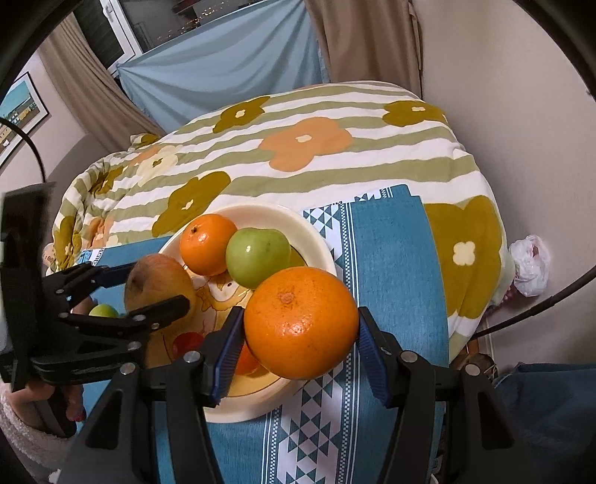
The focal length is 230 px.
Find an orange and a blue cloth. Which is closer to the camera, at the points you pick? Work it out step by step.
Orange: pixel (301, 323), depth: about 9.3 cm
Blue cloth: pixel (391, 261), depth: about 18.2 cm
Depths: 9.3 < 18.2
Closer: orange
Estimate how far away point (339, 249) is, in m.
0.203
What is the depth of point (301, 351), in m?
0.090
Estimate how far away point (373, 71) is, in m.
0.890
